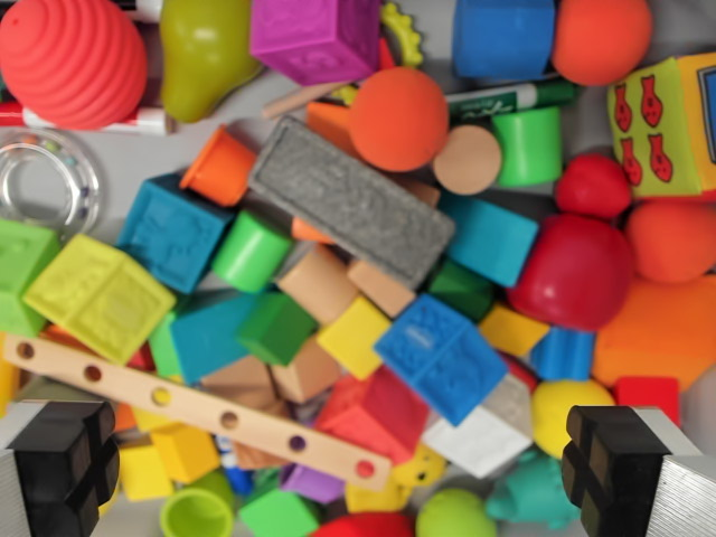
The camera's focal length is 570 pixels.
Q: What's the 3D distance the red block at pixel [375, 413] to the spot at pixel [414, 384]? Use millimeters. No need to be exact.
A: 53 millimeters
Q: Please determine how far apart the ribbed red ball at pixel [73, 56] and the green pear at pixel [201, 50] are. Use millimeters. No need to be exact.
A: 68 millimeters
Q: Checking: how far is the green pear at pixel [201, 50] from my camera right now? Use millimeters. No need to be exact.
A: 328 millimeters
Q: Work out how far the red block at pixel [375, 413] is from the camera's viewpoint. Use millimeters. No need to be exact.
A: 378 millimeters
